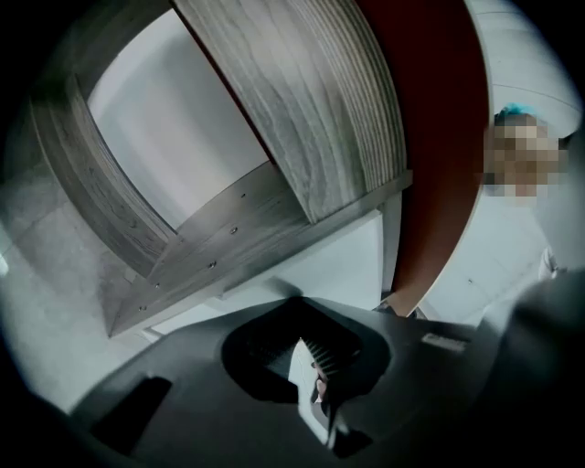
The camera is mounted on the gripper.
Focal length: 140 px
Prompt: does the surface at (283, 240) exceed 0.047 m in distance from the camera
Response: Yes

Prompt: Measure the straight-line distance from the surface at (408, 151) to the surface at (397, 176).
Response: 0.018 m

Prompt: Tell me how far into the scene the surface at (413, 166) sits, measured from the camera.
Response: 0.066 m

